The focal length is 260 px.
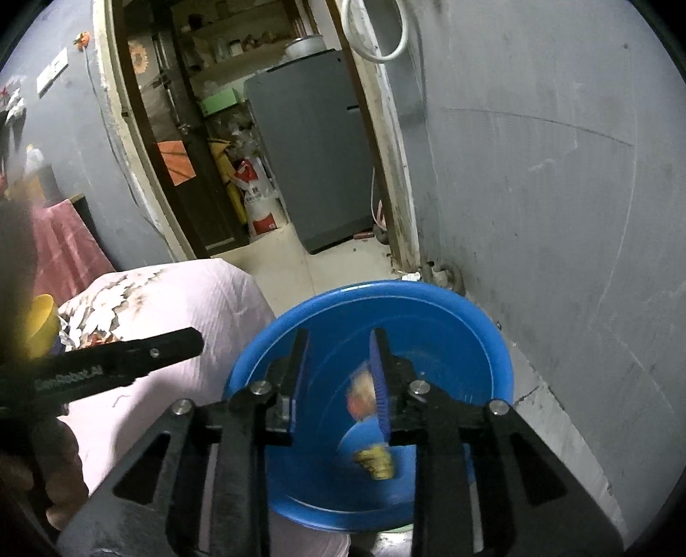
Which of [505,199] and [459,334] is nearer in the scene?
[459,334]

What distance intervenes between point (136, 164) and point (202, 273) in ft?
1.779

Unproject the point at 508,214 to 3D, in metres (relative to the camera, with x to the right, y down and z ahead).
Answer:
(0.378, -0.131, 0.488)

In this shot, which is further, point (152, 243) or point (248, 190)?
point (248, 190)

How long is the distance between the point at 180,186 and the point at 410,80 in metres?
1.343

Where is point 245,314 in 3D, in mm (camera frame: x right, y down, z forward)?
(-122, 55, 331)

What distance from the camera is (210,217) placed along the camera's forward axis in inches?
56.97

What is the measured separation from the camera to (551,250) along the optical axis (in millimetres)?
388

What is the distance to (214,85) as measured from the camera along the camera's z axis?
1375 millimetres

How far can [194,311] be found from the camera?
262 millimetres

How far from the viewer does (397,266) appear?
1.009 m

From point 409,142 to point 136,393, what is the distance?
81.4cm

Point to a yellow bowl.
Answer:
(41, 321)

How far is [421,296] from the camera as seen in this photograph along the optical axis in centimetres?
28.9

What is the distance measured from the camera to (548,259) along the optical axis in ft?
1.320

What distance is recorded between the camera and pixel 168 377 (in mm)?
184

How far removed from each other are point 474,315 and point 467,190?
50.7 centimetres

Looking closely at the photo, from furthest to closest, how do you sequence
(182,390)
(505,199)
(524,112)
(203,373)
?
1. (505,199)
2. (524,112)
3. (203,373)
4. (182,390)
